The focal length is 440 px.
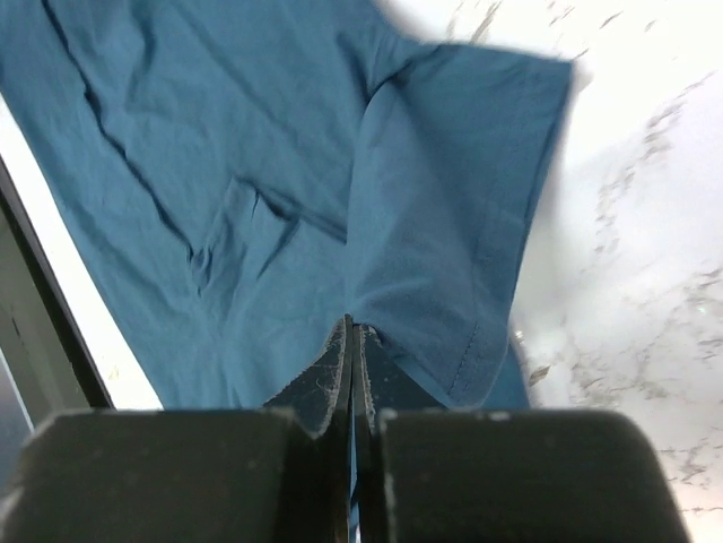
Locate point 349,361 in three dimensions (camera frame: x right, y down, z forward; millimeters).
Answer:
(-2, 22, 108)

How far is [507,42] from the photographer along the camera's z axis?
0.215 metres

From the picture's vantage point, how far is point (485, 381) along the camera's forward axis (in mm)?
191

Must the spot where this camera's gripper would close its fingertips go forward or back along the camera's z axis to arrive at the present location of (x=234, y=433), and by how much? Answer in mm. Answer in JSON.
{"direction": "back", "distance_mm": 116}

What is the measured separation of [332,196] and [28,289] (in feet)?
1.326

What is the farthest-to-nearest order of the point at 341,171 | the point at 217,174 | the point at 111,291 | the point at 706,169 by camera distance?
the point at 111,291, the point at 217,174, the point at 341,171, the point at 706,169

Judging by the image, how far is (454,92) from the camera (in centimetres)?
22.8

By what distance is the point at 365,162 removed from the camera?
0.227 m

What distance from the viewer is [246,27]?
286mm

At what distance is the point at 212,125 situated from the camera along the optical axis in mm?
309

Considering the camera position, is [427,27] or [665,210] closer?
[665,210]

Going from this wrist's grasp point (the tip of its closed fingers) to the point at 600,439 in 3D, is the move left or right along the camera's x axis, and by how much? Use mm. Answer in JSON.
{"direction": "right", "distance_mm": 20}

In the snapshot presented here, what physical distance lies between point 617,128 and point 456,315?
111 millimetres

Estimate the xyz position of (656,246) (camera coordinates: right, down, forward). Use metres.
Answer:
(0.132, -0.012, 0.194)

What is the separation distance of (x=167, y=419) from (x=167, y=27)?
36.8 cm

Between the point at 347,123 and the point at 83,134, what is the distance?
0.900 feet

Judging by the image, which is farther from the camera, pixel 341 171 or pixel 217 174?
pixel 217 174

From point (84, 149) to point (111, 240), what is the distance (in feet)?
0.281

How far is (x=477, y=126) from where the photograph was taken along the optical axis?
0.735 ft

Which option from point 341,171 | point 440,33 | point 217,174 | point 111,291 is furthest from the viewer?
point 111,291

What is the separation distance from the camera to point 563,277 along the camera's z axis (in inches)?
8.46

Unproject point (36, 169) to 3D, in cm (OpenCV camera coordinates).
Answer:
(-32.5, -10.4, 44.0)

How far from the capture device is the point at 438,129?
231 mm

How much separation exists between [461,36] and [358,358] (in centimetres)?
19.0

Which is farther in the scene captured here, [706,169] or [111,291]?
[111,291]

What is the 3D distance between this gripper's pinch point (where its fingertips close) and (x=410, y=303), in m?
0.050

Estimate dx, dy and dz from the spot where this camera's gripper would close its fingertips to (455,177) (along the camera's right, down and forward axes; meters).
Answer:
(0.051, -0.069, 0.075)
